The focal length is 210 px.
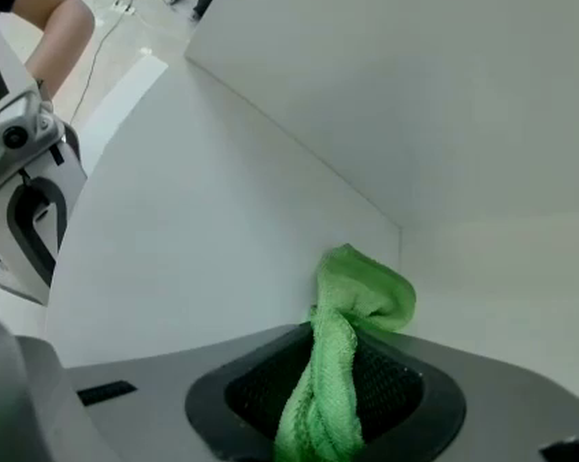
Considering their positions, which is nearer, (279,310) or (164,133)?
(164,133)

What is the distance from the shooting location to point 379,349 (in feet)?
0.232

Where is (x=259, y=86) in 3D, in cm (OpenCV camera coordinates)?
(-1.7, -6.8, 8.8)

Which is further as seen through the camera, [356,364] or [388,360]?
[356,364]

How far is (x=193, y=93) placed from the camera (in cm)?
8.4

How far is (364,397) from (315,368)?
0.027m

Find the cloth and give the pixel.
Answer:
(330, 428)

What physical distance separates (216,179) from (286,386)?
10.0cm

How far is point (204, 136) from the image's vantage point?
8.8 cm

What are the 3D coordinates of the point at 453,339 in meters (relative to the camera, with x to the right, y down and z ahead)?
(0.139, 0.099, 0.133)

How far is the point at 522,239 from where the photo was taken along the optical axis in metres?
0.109

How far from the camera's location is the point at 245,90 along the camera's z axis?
0.093 m

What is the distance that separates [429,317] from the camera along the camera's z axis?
6.17 inches

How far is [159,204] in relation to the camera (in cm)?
7.8

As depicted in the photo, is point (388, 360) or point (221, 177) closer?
point (388, 360)

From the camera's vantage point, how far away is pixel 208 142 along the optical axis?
0.090 m

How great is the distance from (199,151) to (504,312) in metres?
0.237

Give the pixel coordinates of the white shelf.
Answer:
(211, 223)

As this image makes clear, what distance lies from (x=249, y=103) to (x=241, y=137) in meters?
0.020
